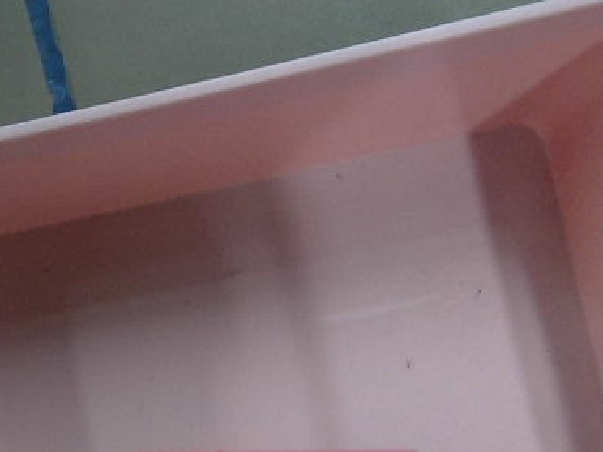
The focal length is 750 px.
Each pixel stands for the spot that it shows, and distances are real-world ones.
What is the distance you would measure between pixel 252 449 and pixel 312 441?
0.024m

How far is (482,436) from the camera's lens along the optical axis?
0.967 ft

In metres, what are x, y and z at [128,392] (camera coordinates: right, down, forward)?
(-0.070, 0.068, 0.297)

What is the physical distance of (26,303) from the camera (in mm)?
302

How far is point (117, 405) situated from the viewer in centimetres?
29.6

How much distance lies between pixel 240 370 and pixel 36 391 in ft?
0.280

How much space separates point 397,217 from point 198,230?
8.1 centimetres

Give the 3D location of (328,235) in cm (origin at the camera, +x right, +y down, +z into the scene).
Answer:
(1.1, 0.4, 30.5)

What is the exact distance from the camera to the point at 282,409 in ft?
0.972

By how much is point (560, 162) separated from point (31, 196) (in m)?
0.199

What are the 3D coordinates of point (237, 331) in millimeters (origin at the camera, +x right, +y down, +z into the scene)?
(-26, 43, 300)

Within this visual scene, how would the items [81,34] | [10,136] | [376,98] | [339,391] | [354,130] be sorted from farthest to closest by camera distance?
[81,34], [339,391], [354,130], [376,98], [10,136]

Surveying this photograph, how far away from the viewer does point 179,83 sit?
1.036 ft

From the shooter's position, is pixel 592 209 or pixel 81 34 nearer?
pixel 592 209

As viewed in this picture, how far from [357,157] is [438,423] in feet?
0.360

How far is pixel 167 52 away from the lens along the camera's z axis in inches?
12.51

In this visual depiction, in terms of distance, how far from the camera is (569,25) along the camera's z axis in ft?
0.719

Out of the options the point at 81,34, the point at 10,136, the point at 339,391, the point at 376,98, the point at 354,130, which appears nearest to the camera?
the point at 10,136

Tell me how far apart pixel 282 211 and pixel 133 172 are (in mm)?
68

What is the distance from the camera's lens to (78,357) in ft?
0.982

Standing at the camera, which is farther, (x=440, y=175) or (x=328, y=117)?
(x=440, y=175)

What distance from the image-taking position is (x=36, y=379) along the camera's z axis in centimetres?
29.8

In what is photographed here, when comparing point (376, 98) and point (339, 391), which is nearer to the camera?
point (376, 98)
